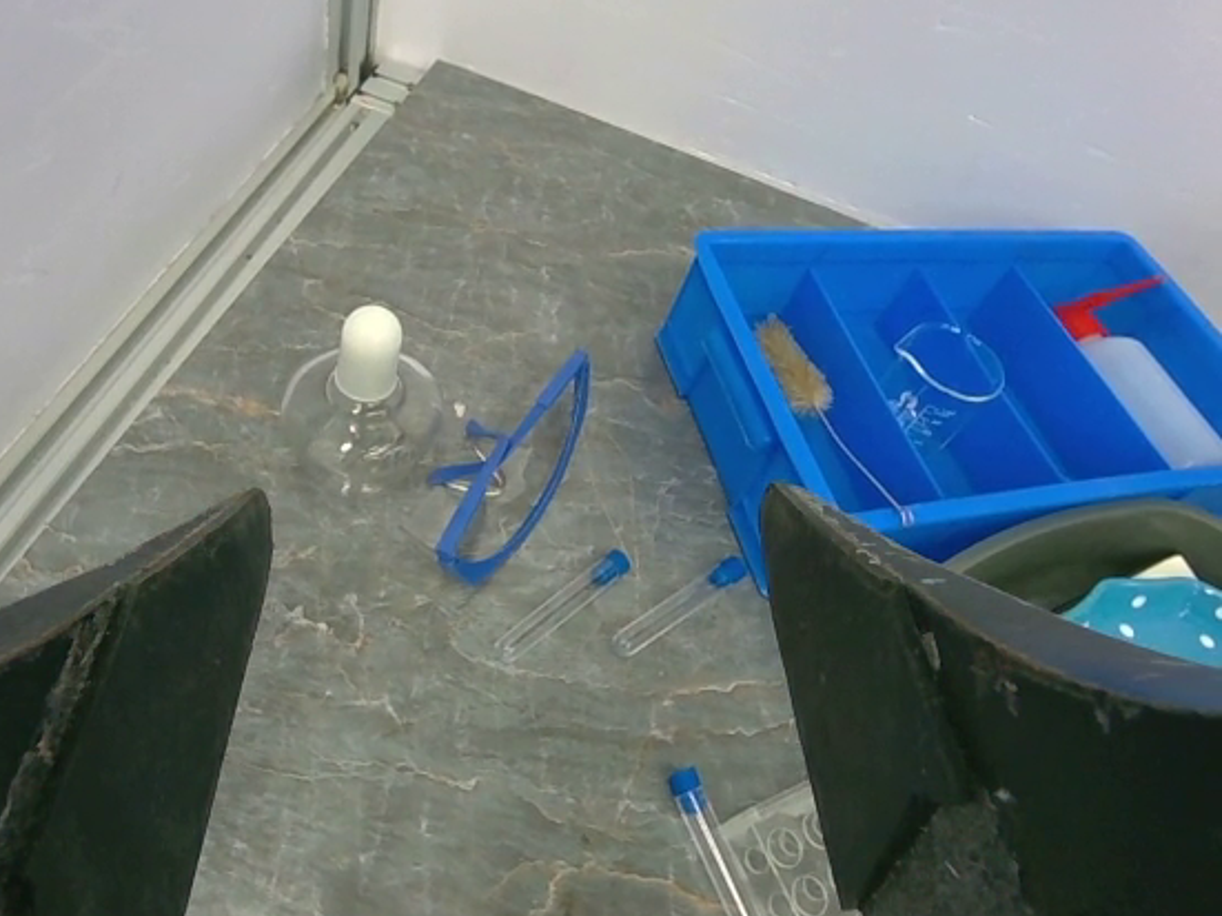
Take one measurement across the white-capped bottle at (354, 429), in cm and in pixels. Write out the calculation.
Physical size ≈ 8.1 cm
Edge pixels: (311, 476), (416, 362)
Apparent size = √((416 - 311)² + (476 - 362)²) = 155 px
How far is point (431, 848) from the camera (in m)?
0.354
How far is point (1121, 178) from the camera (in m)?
0.622
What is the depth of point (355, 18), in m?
0.683
